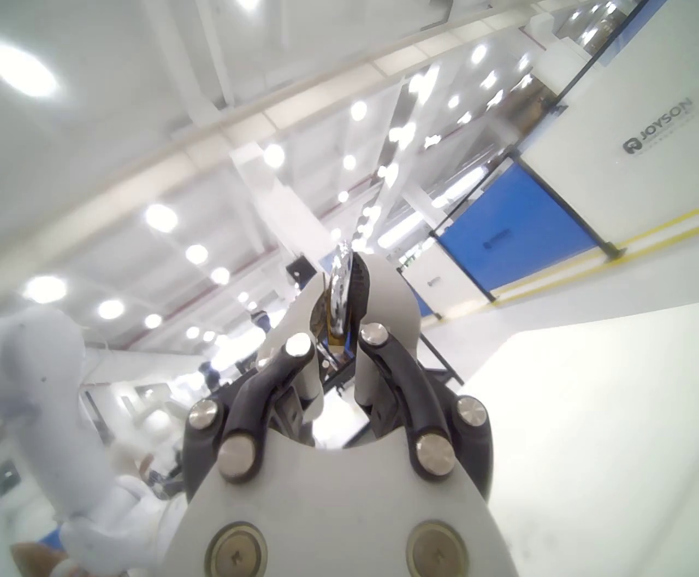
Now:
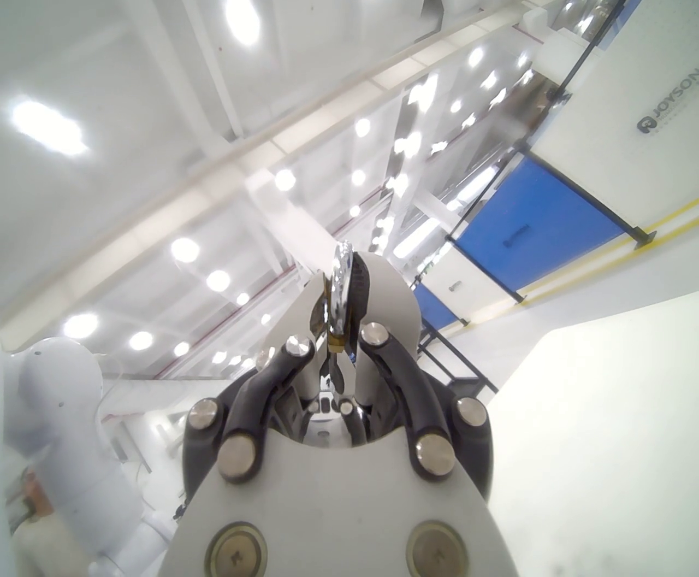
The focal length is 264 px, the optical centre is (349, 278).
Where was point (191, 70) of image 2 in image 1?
[185, 28]
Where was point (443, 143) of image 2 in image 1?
[437, 137]
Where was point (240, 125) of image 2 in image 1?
[232, 93]
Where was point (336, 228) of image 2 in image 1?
[322, 212]
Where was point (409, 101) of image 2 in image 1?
[409, 91]
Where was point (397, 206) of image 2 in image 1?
[386, 196]
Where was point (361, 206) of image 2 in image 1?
[350, 192]
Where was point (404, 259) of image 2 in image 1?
[387, 249]
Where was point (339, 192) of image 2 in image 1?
[329, 175]
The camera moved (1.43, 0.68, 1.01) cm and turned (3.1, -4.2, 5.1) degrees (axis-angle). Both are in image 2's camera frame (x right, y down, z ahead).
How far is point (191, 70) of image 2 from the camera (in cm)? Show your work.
Same point in image 1: (185, 28)
Lens distortion: too large to triangulate
Depth by eye ≈ 199.2 cm
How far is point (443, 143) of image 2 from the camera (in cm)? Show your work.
Same point in image 1: (437, 137)
Lens distortion: small
Corrected for the turn = (437, 137) rotated by (-3.1, 4.2, -5.1) degrees = (444, 144)
Parallax in x = 444 − 443 = 1 px, too small to triangulate
Depth by eye ≈ 446.0 cm
